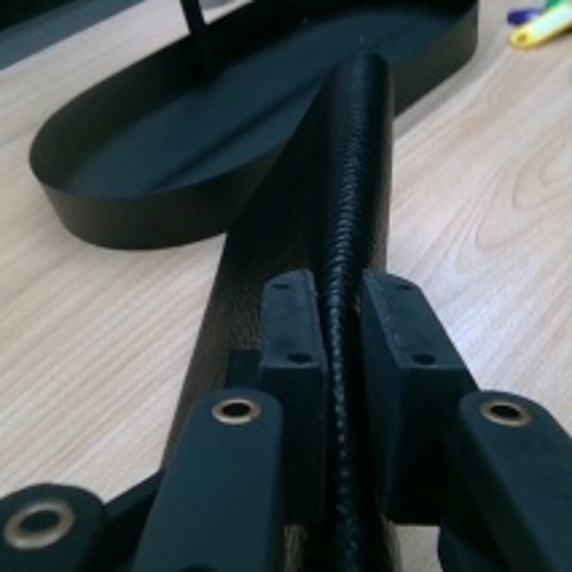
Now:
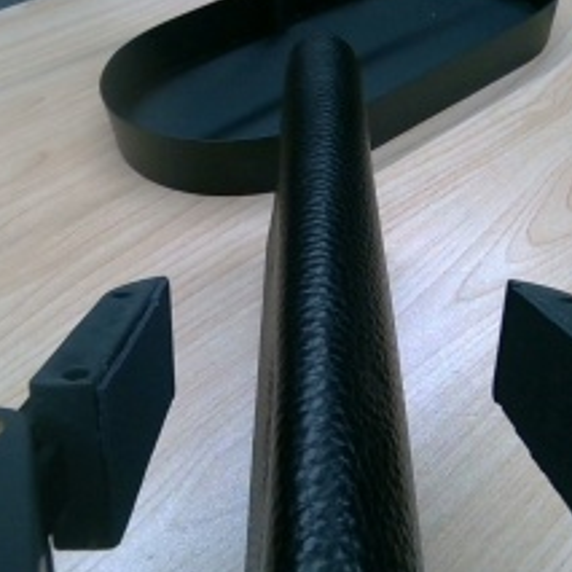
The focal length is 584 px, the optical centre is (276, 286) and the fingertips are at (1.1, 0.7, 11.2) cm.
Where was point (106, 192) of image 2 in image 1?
[47, 262]
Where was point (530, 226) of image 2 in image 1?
[478, 232]
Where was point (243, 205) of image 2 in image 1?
[185, 255]
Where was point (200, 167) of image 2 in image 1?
[140, 223]
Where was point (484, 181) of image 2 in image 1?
[427, 193]
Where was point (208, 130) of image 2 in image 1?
[148, 184]
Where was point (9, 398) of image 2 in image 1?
out of view
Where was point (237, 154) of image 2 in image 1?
[178, 204]
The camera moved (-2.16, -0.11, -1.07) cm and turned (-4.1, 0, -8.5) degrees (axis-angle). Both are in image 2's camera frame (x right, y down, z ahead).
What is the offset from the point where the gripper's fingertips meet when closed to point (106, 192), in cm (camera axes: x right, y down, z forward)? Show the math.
Same point in image 1: (47, 262)
Lens distortion: small
Without the rotation = (47, 262) rotated by (4.1, 0, 8.5) degrees = (54, 186)
Shift in x = 54 - 106 = -52 px
Pixels from centre = 54 - 276 = -222 px
Depth = (focal length * move right - pixels from centre * move ahead) / shift = (584 * (-2.16) - (-222) * (-1.07)) / (-52) = (-1261.44 - 237.54) / (-52) = -1498.98 / (-52) = 28.8 cm
Right of the camera = (x - centre x) * depth / focal length = (106 - 276) * 28.8 / 584 = -8.4 cm
Down from the camera = (y - centre y) * depth / focal length = (192 - 286) * 28.8 / 584 = -4.6 cm
From the fingertips = (right, down, depth) - fingertips = (-8.4, -4.6, 28.8) - (1.1, 0.7, 11.2) = (-9.5, -5.3, 17.6) cm
Is that point where the fingertips would close? no
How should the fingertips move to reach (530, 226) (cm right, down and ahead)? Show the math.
Same point in image 1: (478, 232)
Lens distortion: small
Without the rotation = (478, 232) rotated by (4.1, 0, 8.5) degrees = (488, 220)
Shift in x = 488 - 530 = -42 px
Pixels from centre = 488 - 276 = 212 px
Depth = (focal length * move right - pixels from centre * move ahead) / shift = (584 * (-2.16) - 212 * (-1.07)) / (-42) = (-1261.44 - (-226.84)) / (-42) = -1034.6 / (-42) = 24.6 cm
Right of the camera = (x - centre x) * depth / focal length = (530 - 276) * 24.6 / 584 = 10.7 cm
Down from the camera = (y - centre y) * depth / focal length = (226 - 286) * 24.6 / 584 = -2.5 cm
From the fingertips = (right, down, depth) - fingertips = (10.7, -2.5, 24.6) - (1.1, 0.7, 11.2) = (9.6, -3.2, 13.4) cm
Is that point where the fingertips would close? no
